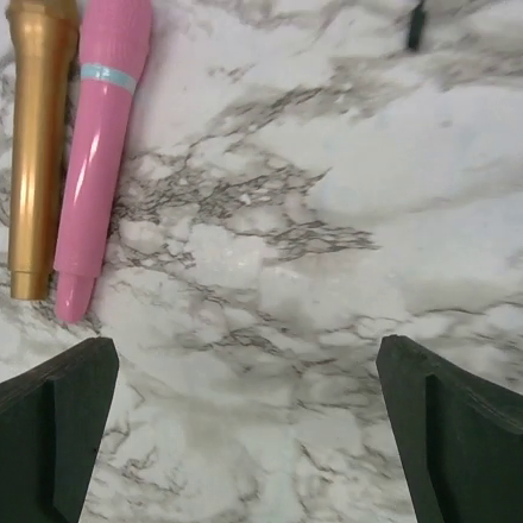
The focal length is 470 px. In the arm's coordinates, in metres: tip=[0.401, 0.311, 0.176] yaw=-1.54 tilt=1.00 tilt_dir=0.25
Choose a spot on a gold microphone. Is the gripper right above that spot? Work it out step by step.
Gold microphone: pixel (42, 24)
Going straight down, the gripper lands at: (332, 339)
Error right in the image ≈ -0.186 m
Error up in the image ≈ 0.219 m
Image right, in the arm's axes = (cos(yaw), sin(yaw)) = (cos(-1.54), sin(-1.54)) = (0.031, -1.000)
Image up, in the arm's axes = (-sin(yaw), cos(yaw)) = (1.000, 0.031)
Move = error right × image right + error up × image up = -0.186 × (0.031, -1.000) + 0.219 × (1.000, 0.031) = (0.213, 0.193) m
Target = tip + move = (0.401, 0.311) + (0.213, 0.193) = (0.614, 0.504) m
Length of the move = √(0.213² + 0.193²) = 0.287 m
Lined up (within 0.02 m)? 0.287 ≥ 0.02, so no
